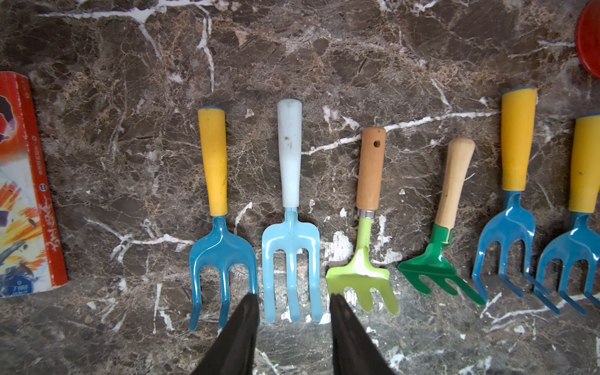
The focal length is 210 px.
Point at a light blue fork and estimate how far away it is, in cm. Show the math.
Position in the image: (290, 236)
Edges: (285, 99), (293, 321)
Size in pixels = √((293 - 285)² + (321 - 99)²) = 222 px
Real size ≈ 21.7 cm
Depth = focal length × real size / size in pixels = 210 × 21.7 / 222 = 20.5 cm
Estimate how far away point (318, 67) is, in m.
0.23
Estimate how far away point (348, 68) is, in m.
0.23
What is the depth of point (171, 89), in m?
0.22
